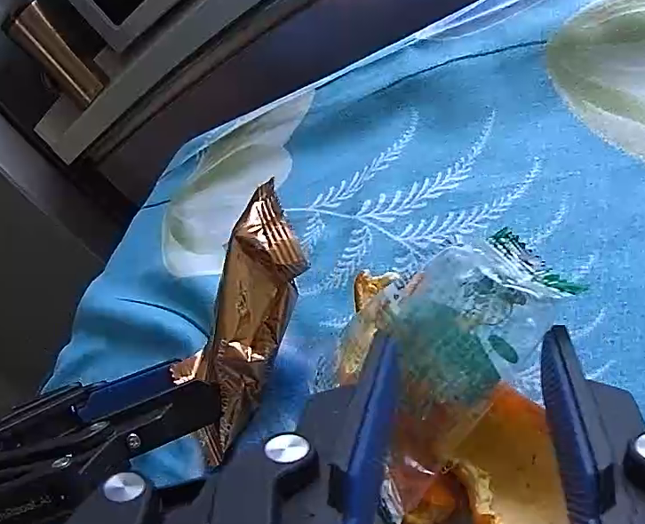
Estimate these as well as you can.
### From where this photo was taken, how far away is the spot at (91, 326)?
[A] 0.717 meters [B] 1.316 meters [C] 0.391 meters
C

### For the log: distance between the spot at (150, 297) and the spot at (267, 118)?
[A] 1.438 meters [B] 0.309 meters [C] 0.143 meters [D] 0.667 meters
C

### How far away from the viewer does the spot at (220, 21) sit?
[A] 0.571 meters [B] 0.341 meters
A

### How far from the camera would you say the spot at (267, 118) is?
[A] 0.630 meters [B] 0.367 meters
B

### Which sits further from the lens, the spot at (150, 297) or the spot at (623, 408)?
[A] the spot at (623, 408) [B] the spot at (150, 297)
B

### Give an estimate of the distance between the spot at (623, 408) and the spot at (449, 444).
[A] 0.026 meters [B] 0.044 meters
B

